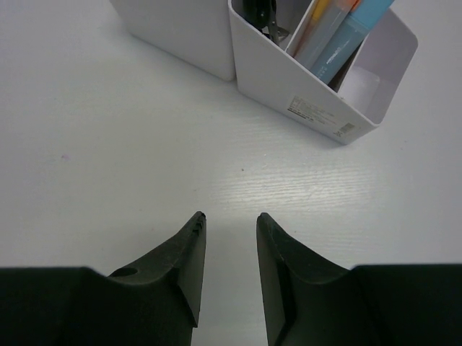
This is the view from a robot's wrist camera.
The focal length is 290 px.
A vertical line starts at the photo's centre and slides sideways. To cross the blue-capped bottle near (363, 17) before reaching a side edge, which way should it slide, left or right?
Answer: right
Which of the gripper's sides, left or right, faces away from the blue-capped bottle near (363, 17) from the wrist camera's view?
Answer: left
